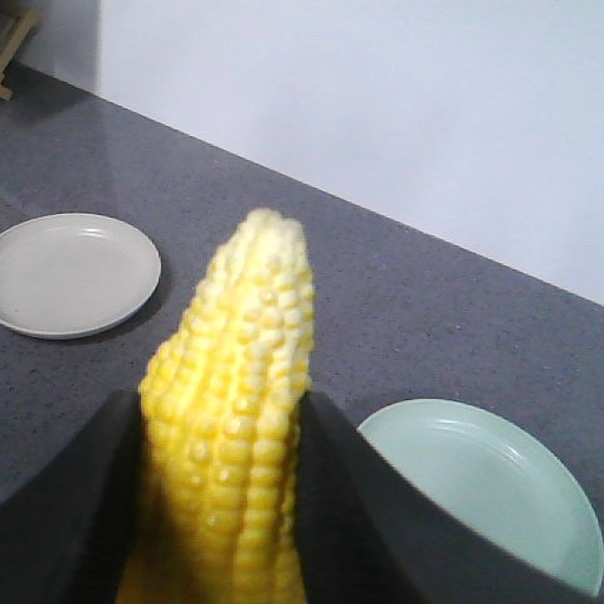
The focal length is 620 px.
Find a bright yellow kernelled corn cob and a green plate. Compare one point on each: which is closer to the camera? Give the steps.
Bright yellow kernelled corn cob: at (224, 384), depth ≈ 10.5 cm
Green plate: at (467, 458), depth ≈ 52.9 cm
Compare the depths: 10.5 < 52.9
Closer: bright yellow kernelled corn cob
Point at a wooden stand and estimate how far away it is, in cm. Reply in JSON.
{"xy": [3, 25], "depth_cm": 104.1}
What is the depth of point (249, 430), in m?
0.10
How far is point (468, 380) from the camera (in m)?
0.61
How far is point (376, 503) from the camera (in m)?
0.08
